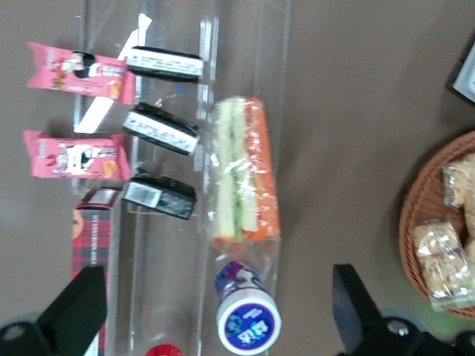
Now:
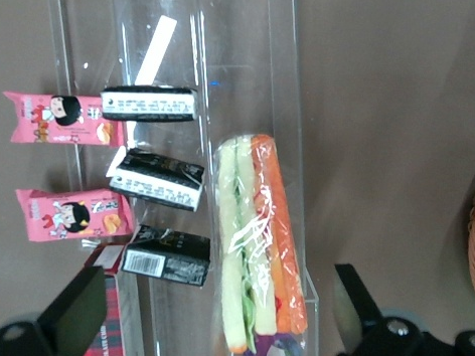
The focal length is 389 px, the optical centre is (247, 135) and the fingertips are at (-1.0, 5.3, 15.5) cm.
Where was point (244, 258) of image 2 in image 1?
[236, 180]
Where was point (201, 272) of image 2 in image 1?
[189, 207]
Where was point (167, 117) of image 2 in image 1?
[179, 75]
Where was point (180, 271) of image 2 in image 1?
[172, 204]
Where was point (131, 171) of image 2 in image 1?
[143, 116]
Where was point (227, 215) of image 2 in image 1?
[224, 150]
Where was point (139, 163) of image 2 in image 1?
[149, 111]
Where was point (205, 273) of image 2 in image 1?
[193, 207]
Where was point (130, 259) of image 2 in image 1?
[131, 190]
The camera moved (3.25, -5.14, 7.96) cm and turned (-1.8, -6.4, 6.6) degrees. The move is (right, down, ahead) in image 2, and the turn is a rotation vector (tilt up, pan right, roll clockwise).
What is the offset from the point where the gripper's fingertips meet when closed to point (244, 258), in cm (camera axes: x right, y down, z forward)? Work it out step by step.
Same point in image 1: (236, 180)
Lens distortion: small
Corrected for the turn = (236, 180) rotated by (1.8, 6.4, -6.6) degrees = (284, 166)
Parallax in y = 166 − 258 = -92 px
Pixels from centre = 166 − 135 = 31 px
Depth = (focal length × move down − pixels from centre × move ahead) / parallax = (389 × (-5.14) − 31 × 7.96) / (-92) = (-1999.46 − 246.76) / (-92) = -2246.22 / (-92) = 24.4 cm
Right of the camera = (x − centre x) × depth / focal length = (244 − 247) × 24.4 / 389 = -0.2 cm
Down from the camera = (y − centre y) × depth / focal length = (258 − 135) × 24.4 / 389 = 7.7 cm
From the fingertips = (right, down, depth) − fingertips = (-0.2, 7.7, 24.4) − (-1.0, 5.3, 15.5) = (0.8, 2.4, 8.9) cm
Is that point where the fingertips would close? no
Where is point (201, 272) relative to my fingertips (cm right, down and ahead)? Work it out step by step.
Same point in image 1: (189, 207)
Lens distortion: small
Corrected for the turn = (189, 207) rotated by (1.8, 6.4, -6.6) degrees = (241, 197)
Parallax in y = 197 − 272 = -75 px
Pixels from centre = 197 − 135 = 62 px
Depth = (focal length × move down − pixels from centre × move ahead) / parallax = (389 × (-5.14) − 62 × 7.96) / (-75) = (-1999.46 − 493.52) / (-75) = -2492.98 / (-75) = 33.2 cm
Right of the camera = (x − centre x) × depth / focal length = (201 − 247) × 33.2 / 389 = -3.9 cm
Down from the camera = (y − centre y) × depth / focal length = (272 − 135) × 33.2 / 389 = 11.7 cm
From the fingertips = (right, down, depth) − fingertips = (-3.9, 11.7, 33.2) − (-1.0, 5.3, 15.5) = (-2.9, 6.4, 17.7) cm
Is that point where the fingertips would close? no
